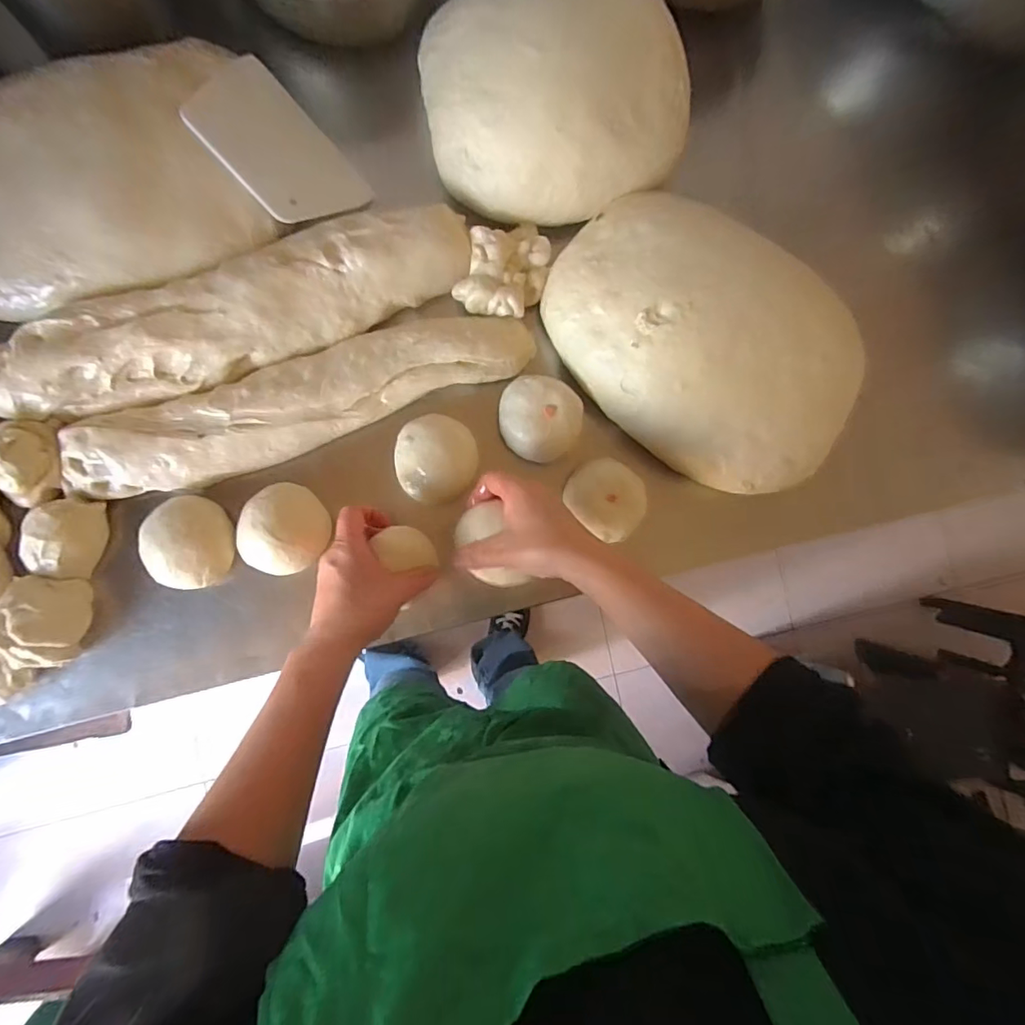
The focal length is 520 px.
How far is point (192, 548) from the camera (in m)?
0.441
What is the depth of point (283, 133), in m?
0.469
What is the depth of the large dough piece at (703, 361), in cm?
48.9
